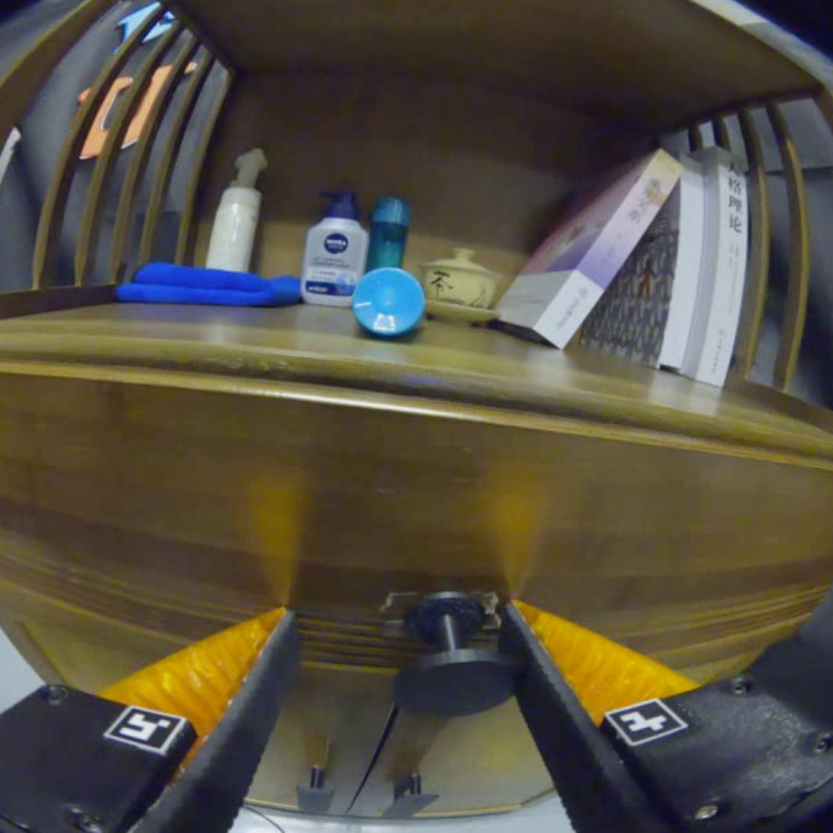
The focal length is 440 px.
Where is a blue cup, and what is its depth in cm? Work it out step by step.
Position in the image: (387, 293)
Edges: (353, 301), (424, 301)
Span in pixels = 424 - 353 = 71 px
Physical span: about 3.0 cm
Distance = focal length * physical span / span in pixels = 440 * 3.0 / 71 = 18.6 cm
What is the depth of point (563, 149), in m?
0.370
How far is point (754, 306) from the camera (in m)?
0.254
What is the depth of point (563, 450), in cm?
11.7
